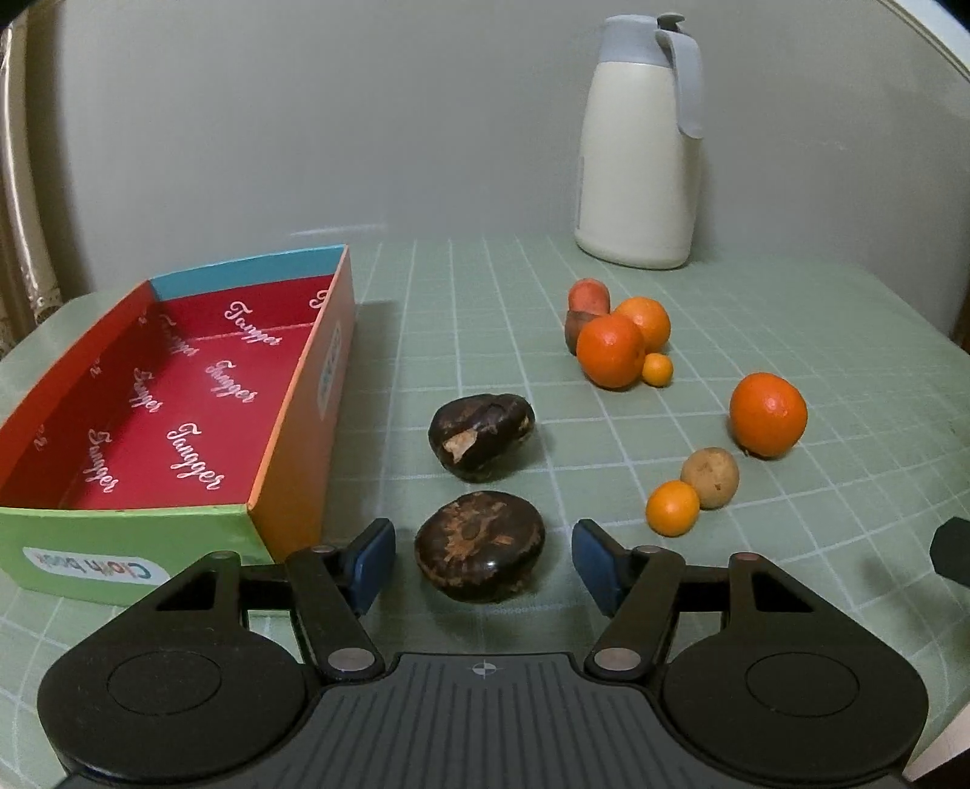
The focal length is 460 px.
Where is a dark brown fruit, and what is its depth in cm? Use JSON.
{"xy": [479, 549], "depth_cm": 13.3}
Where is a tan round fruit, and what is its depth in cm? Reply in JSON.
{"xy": [709, 470], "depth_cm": 16.3}
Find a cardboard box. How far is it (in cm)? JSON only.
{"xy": [180, 434], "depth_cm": 20.8}
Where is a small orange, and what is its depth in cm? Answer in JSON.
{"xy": [675, 502], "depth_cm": 15.8}
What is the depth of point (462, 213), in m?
0.498
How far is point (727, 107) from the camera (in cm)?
41.1
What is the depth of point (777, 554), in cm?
15.2
